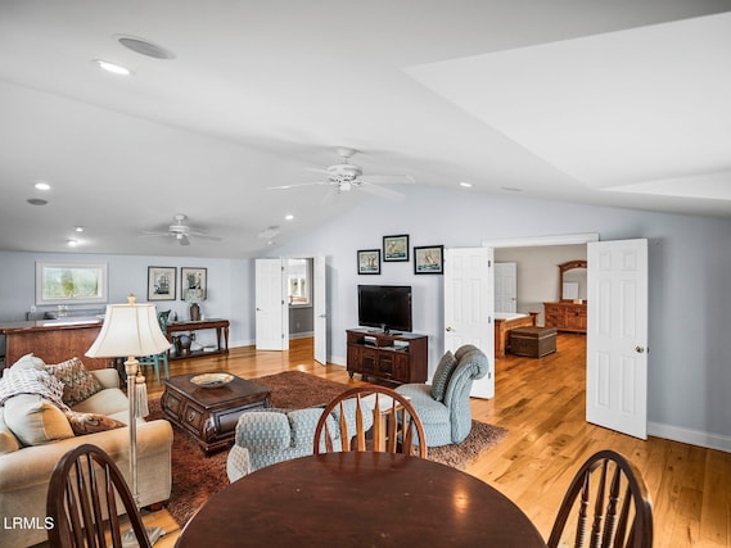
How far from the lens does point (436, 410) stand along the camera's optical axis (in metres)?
3.49

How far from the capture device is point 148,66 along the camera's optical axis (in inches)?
79.4

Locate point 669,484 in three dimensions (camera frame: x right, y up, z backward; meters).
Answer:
(2.30, -1.59, -3.00)

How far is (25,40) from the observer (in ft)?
6.30

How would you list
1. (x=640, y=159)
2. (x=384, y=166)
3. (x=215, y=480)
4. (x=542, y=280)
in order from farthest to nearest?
(x=542, y=280) → (x=384, y=166) → (x=215, y=480) → (x=640, y=159)

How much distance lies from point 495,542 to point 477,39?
1464mm

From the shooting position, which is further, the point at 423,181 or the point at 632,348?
the point at 423,181

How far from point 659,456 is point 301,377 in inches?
170

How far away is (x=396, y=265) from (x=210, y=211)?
2895mm

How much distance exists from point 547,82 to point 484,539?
1512 millimetres

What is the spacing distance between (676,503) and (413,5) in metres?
3.49

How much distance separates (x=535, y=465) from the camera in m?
3.24

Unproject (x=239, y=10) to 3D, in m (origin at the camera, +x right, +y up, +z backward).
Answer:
(-0.41, 0.86, -1.29)

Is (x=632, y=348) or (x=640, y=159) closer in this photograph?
(x=640, y=159)

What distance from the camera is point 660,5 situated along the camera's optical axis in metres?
0.97

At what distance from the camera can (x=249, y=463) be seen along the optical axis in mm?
2348

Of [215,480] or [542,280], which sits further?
[542,280]

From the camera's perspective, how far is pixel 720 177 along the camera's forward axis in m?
2.67

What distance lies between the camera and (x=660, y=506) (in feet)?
8.89

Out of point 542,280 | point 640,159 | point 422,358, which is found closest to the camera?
point 640,159

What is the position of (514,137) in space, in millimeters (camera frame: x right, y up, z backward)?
(796, 728, -2115)

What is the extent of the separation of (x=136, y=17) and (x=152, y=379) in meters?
5.69

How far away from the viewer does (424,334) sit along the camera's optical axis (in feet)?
19.3
